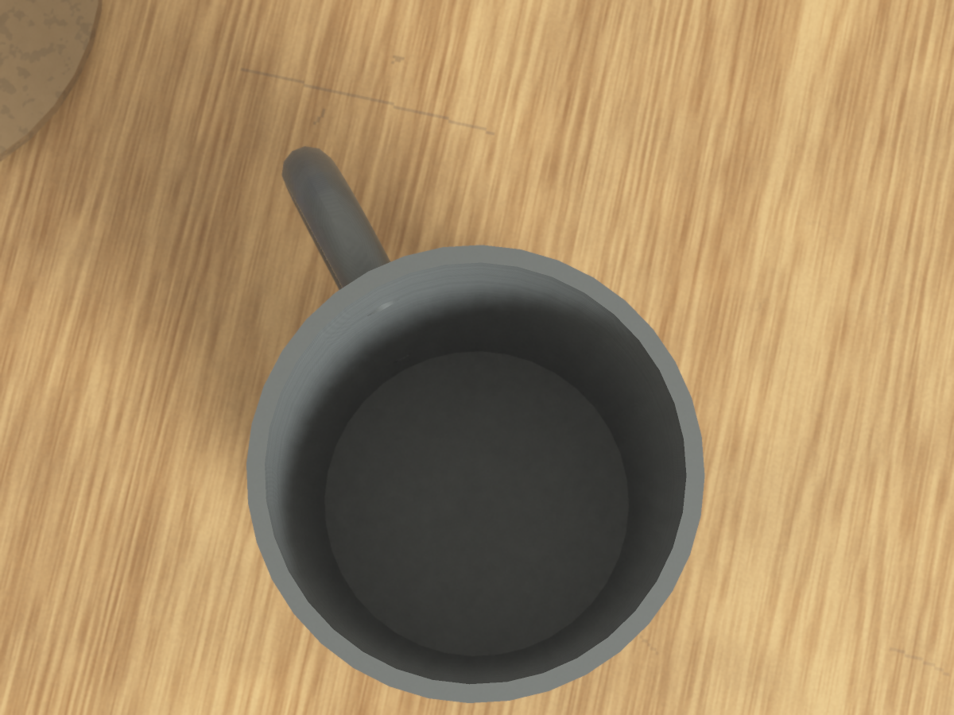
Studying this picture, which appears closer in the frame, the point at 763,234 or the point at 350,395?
the point at 350,395

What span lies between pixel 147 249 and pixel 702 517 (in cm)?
14.3

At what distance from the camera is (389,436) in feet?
1.253

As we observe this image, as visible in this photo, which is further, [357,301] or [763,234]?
[763,234]

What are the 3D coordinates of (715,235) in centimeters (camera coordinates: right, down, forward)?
(5.6, -2.9, 39.2)

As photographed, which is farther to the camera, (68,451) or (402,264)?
(68,451)

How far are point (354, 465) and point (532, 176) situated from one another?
0.262 ft

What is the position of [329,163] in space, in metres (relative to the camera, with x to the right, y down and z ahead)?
(-0.027, -0.035, 0.304)

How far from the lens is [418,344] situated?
357mm

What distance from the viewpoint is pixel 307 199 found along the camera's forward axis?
29.8 centimetres

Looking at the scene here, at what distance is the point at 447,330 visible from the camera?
1.143ft

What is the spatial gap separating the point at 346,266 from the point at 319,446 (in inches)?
2.67

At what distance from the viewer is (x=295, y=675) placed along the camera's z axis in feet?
1.242

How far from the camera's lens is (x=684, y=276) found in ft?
1.282

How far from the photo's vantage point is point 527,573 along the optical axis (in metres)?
0.378

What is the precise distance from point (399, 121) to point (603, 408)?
86mm

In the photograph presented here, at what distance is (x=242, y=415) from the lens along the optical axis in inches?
15.22
